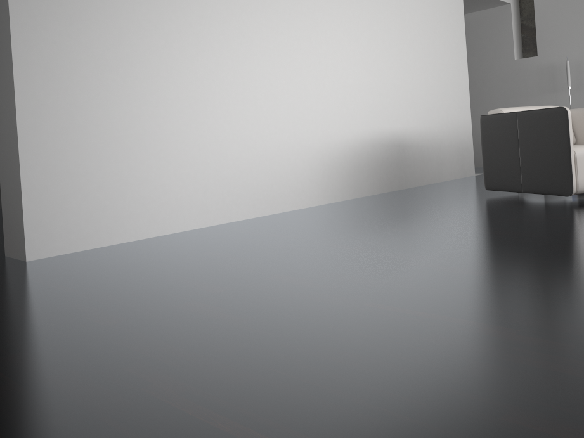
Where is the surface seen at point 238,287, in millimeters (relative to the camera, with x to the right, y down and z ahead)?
(-206, 259, 2194)

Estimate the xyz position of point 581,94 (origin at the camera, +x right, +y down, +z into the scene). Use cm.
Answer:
(371, -159, 700)

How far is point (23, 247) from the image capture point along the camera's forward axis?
309 cm

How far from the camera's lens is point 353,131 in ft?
16.5

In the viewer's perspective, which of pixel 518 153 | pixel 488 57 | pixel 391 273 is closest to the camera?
pixel 391 273

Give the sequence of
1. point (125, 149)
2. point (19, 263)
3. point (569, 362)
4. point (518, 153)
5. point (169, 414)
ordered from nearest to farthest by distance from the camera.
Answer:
point (169, 414)
point (569, 362)
point (19, 263)
point (125, 149)
point (518, 153)

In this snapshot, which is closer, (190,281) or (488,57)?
(190,281)

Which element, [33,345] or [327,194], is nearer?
[33,345]

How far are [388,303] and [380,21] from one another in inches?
161

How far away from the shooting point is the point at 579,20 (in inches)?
270

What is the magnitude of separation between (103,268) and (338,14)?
3.22 m

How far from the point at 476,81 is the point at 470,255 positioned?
619 cm

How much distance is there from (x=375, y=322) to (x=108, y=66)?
246 cm

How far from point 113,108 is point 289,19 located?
1760 mm

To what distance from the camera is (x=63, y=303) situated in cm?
215

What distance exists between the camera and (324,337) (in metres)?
1.58

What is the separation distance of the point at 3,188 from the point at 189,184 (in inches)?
44.2

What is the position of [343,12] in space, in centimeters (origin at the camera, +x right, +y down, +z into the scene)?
(47, -186, 487)

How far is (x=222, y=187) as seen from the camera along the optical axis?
3.99 meters

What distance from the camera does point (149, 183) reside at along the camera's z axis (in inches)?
141

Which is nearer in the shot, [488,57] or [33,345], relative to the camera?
[33,345]

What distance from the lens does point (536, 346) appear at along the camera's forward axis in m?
1.42

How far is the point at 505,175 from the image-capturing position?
14.1 feet
